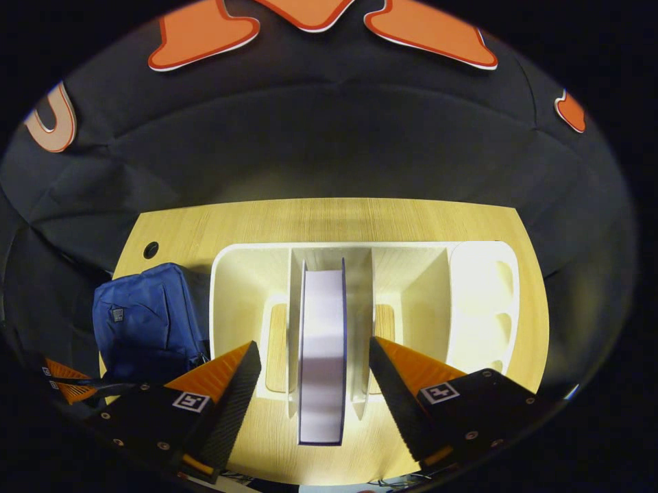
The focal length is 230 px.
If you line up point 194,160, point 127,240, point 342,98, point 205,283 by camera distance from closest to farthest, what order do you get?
point 342,98 → point 194,160 → point 205,283 → point 127,240

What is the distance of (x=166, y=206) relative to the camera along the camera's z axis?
0.40m

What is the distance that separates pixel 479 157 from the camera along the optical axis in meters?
0.28

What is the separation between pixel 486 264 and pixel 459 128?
0.21 metres

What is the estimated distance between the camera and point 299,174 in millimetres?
361

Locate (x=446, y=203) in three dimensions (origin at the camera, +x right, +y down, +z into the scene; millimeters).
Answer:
(272, -113, 448)

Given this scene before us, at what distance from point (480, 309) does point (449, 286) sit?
0.179 feet

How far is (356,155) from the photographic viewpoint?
1.006 feet

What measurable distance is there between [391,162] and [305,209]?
0.681 feet

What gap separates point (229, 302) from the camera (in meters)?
0.24

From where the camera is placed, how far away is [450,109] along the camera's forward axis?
19.7 cm

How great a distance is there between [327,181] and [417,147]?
17.6cm

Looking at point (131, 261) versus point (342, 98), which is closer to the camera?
point (342, 98)

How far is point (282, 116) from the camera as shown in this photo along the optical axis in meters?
0.22

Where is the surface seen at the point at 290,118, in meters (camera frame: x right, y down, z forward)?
(-0.043, -0.181, 0.229)

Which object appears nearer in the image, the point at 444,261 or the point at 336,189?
the point at 444,261

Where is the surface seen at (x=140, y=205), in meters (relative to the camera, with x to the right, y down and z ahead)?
(-0.416, -0.111, 0.352)

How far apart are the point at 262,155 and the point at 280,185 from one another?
10.7 cm

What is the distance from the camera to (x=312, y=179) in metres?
0.38

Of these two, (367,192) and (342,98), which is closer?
(342,98)

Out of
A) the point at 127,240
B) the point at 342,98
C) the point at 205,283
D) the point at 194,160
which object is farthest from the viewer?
the point at 127,240

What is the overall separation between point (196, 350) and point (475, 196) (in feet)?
2.02

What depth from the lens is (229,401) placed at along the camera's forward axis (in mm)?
68
